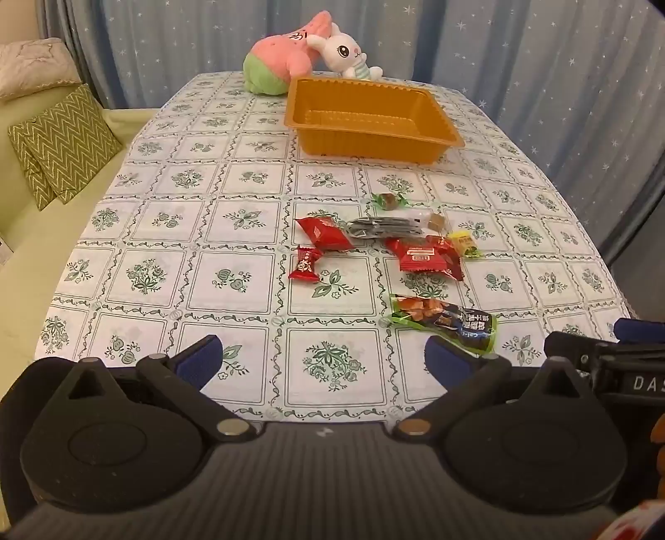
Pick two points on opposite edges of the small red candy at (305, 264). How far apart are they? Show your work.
Physical span: about 3.5 cm
Edge pixels: (304, 281), (307, 247)
Apparent span = sqrt((307 - 304)^2 + (281 - 247)^2) = 34 px
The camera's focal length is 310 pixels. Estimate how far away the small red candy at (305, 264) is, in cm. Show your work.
Distance from the camera = focal length * physical span / apparent span = 310 * 3.5 / 34 = 31.9 cm
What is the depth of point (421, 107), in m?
0.535
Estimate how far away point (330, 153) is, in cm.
45.7
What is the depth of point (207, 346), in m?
0.126
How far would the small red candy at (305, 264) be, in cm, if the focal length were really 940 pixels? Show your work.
Distance from the camera = focal length * physical span / apparent span = 940 * 3.5 / 34 = 96.8 cm
